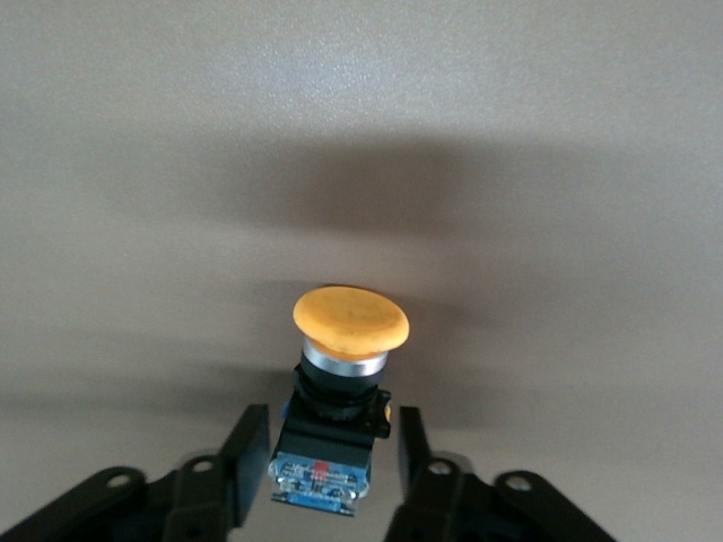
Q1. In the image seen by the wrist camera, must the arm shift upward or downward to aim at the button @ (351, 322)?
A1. Up

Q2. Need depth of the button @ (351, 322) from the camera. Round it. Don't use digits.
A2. Fourteen centimetres

